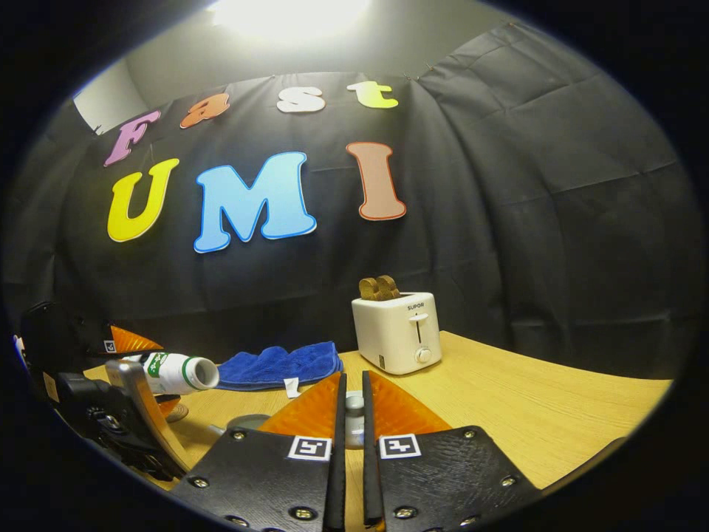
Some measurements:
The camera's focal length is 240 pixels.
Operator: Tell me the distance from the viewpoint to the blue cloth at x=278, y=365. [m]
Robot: 0.446 m
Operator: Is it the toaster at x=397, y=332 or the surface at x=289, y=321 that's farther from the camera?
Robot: the surface at x=289, y=321
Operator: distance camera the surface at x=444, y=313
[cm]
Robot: 70.2 cm
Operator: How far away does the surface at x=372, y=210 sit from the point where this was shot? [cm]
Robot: 73.6 cm
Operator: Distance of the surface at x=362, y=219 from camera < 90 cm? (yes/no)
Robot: yes
